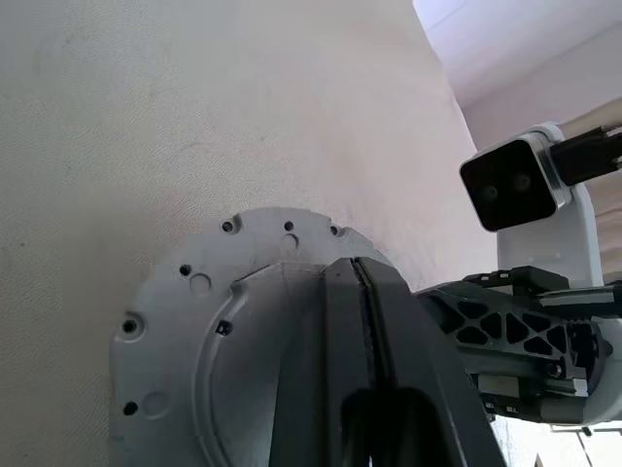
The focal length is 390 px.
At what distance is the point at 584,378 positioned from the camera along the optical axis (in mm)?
124

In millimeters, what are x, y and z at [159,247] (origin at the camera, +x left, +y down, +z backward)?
(49, 4, -125)

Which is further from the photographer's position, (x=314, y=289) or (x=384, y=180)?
(x=384, y=180)

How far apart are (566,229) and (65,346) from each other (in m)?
0.194

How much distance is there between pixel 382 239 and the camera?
9.39 inches

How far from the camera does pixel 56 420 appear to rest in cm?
9.0

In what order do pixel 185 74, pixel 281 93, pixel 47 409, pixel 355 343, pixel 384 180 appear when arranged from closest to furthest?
pixel 355 343, pixel 47 409, pixel 185 74, pixel 281 93, pixel 384 180

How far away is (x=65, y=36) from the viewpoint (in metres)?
0.126

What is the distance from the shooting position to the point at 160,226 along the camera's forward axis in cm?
12.8

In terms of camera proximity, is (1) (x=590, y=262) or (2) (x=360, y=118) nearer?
(1) (x=590, y=262)

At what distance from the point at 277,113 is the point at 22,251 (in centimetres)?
13.4

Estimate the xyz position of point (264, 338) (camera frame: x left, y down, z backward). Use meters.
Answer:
(0.011, 0.025, -0.094)

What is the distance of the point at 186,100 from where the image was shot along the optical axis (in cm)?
15.5

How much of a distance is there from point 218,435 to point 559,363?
0.108m

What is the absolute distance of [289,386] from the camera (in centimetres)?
6.3

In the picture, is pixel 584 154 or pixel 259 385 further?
pixel 584 154

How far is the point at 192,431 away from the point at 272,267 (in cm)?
4.2

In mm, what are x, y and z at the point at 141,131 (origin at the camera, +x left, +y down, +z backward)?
(60, -37, -135)

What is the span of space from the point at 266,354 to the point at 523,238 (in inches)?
5.67

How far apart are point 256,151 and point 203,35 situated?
59mm

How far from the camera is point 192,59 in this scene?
16.6 cm

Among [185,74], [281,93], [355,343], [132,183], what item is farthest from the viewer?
[281,93]

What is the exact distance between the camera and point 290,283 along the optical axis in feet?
0.330
